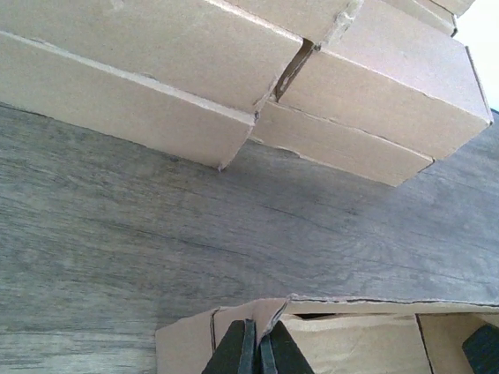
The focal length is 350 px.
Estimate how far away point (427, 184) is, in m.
0.39
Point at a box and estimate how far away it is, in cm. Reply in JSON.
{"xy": [397, 81], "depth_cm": 24.4}
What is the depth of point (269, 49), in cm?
17.9
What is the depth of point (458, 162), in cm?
44.1
